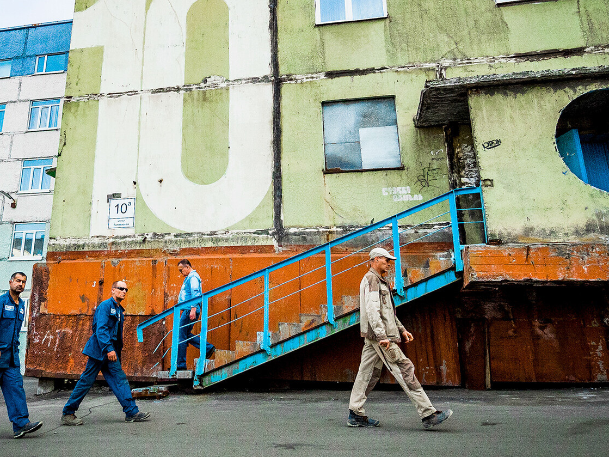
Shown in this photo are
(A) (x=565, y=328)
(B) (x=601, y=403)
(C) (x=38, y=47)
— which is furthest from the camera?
(C) (x=38, y=47)

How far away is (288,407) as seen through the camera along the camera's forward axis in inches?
296

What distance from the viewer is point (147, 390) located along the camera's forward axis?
27.5 feet

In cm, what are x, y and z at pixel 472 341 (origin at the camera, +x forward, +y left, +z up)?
(974, -286, -194)

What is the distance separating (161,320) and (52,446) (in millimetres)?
4936

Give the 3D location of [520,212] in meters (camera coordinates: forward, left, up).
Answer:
(8.81, -3.34, 0.27)

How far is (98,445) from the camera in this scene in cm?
529

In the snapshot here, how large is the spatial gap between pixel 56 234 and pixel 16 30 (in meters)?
21.2

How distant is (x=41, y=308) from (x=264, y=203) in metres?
5.10

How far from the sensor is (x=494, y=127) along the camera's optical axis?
9.11m

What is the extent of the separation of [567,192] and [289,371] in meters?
5.48

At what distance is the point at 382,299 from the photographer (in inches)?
243

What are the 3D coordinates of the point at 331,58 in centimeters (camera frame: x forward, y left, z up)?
(1134, -55, 365)

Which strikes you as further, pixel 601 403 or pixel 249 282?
pixel 249 282

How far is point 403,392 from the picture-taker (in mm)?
9330

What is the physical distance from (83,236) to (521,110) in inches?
346

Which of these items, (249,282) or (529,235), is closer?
(529,235)

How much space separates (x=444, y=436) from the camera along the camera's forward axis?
546 cm

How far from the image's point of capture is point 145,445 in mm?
5258

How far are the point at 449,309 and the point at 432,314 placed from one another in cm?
30

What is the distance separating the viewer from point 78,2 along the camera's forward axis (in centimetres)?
1256

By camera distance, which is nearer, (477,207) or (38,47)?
(477,207)

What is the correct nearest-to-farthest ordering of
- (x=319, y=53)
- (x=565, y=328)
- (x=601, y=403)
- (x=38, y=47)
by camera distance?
(x=601, y=403)
(x=565, y=328)
(x=319, y=53)
(x=38, y=47)
